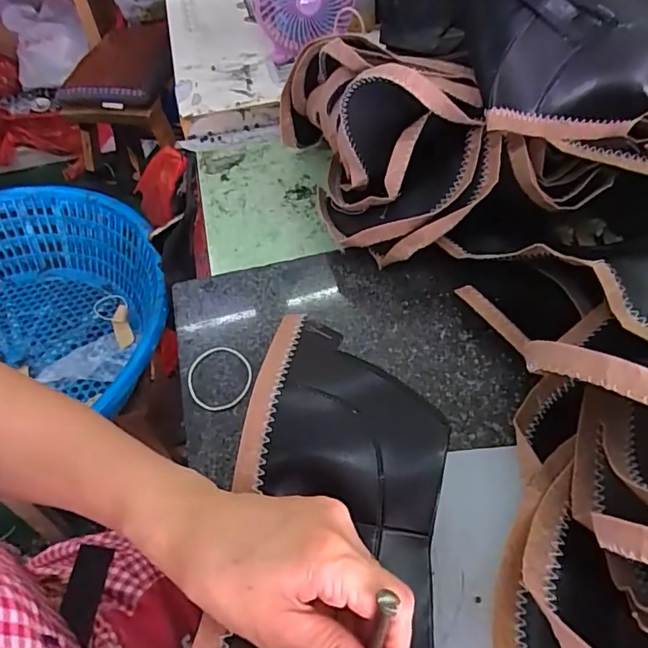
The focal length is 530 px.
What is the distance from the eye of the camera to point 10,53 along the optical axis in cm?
145.2

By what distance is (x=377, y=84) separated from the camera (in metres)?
0.430

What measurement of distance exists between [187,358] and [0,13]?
1.467 meters

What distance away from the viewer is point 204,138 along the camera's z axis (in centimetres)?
64.9

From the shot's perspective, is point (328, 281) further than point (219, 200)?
No

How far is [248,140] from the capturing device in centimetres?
64.8

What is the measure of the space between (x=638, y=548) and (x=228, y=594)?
0.573ft

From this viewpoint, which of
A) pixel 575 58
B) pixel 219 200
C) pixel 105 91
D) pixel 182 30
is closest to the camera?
pixel 575 58

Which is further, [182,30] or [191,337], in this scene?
[182,30]

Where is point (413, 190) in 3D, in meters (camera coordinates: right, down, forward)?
(0.078, -0.118, 0.458)

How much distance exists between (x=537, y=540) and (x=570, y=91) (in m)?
0.338

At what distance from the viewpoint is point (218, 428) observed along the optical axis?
39.9 centimetres

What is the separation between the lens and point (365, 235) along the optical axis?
0.443 m

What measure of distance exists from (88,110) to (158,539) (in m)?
1.130

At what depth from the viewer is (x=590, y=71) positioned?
40.5 cm

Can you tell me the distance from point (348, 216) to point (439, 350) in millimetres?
157

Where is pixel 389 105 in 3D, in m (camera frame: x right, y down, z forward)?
(0.059, -0.197, 0.465)

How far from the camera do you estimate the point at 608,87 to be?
1.337 ft

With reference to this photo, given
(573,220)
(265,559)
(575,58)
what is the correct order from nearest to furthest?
(265,559) → (575,58) → (573,220)

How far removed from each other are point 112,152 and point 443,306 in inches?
55.20

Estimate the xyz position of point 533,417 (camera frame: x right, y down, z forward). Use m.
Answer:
(0.140, 0.062, 0.361)

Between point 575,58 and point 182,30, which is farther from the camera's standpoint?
point 182,30

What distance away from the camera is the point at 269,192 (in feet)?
1.937
